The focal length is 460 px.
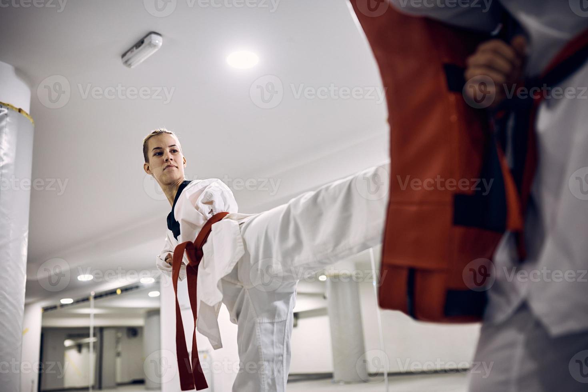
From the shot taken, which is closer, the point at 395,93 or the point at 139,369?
the point at 395,93

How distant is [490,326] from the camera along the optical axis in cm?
61

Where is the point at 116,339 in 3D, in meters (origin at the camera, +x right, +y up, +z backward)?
(-2.90, -2.34, -7.45)

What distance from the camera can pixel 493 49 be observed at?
610mm

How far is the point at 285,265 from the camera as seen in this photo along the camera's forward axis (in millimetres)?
1105

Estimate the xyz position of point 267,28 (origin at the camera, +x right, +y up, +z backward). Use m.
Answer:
(-0.14, 0.90, -2.46)

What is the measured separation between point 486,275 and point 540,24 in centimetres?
33

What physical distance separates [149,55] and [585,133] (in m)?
2.39

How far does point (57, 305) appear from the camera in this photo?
820 centimetres

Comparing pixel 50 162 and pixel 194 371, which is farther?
pixel 50 162

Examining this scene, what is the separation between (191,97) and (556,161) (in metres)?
2.77

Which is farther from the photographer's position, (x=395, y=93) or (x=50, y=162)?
(x=50, y=162)

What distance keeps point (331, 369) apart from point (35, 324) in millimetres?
6552

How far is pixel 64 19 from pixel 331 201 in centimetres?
194

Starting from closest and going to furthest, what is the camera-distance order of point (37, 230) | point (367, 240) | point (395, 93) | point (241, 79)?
point (395, 93) → point (367, 240) → point (241, 79) → point (37, 230)

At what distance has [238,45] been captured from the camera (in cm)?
258

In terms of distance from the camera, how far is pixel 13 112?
2359mm

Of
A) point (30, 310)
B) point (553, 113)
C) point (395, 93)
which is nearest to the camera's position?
point (553, 113)

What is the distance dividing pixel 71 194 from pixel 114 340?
3857mm

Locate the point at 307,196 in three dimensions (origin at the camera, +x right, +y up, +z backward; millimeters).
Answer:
(31, 0, -1059)

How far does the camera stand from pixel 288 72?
2.92 meters

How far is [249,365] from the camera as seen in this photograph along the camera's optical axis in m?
1.28

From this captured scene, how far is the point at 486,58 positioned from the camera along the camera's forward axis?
61cm
